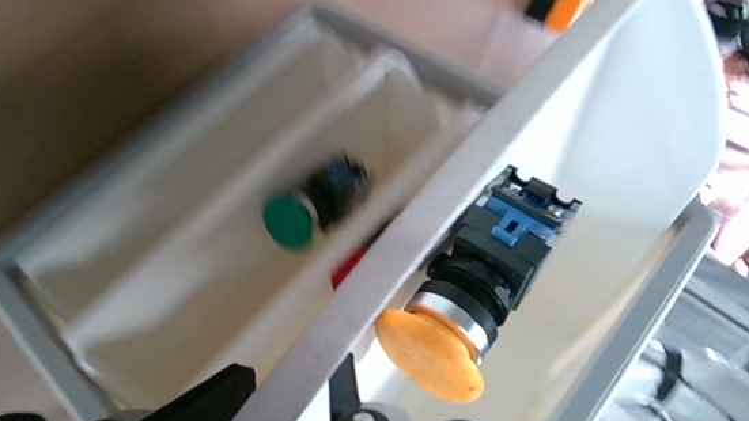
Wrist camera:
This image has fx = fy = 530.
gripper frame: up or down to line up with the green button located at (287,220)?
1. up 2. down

1

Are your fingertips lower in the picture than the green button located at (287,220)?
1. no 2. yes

2

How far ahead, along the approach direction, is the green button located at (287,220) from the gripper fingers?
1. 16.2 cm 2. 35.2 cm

1

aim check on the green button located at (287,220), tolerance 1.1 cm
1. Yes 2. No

2

